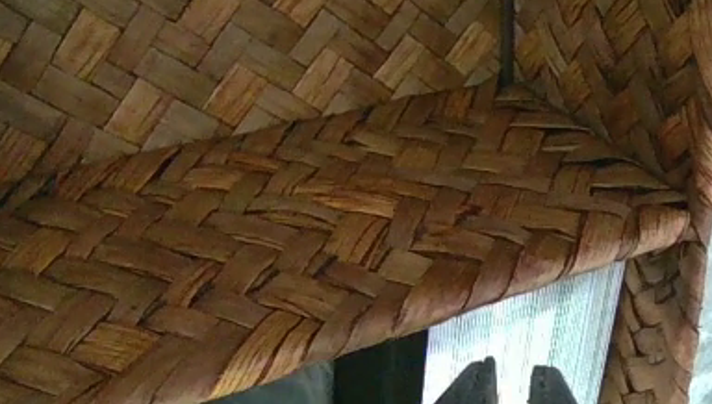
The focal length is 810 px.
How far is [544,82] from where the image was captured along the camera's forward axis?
0.555 feet

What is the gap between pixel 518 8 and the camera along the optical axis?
17.3 cm

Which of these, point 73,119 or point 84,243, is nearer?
point 84,243

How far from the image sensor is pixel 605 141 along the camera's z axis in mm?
149

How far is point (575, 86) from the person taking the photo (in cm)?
15.7

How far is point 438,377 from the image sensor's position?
15.2 cm

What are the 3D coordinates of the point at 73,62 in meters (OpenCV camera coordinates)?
(-0.050, -0.025, 0.164)

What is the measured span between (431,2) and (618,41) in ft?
0.176

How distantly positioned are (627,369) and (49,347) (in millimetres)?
106

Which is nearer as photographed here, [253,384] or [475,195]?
[253,384]

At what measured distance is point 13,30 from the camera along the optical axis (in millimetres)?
159

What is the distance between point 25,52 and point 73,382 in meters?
0.074

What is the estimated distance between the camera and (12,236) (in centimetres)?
14.4

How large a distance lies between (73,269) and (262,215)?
29mm

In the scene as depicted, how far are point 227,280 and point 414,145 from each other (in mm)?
53

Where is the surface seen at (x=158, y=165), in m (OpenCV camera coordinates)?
(-0.036, -0.006, 0.168)

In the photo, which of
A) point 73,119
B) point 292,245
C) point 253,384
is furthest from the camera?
point 73,119

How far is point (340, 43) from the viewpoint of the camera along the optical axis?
178 mm

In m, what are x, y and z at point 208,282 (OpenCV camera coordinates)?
(-0.021, 0.012, 0.126)

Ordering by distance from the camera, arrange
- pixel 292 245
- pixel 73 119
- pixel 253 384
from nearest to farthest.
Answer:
pixel 253 384, pixel 292 245, pixel 73 119

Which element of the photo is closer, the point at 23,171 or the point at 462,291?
the point at 462,291

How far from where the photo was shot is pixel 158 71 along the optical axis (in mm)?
169

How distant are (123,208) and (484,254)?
0.209 feet
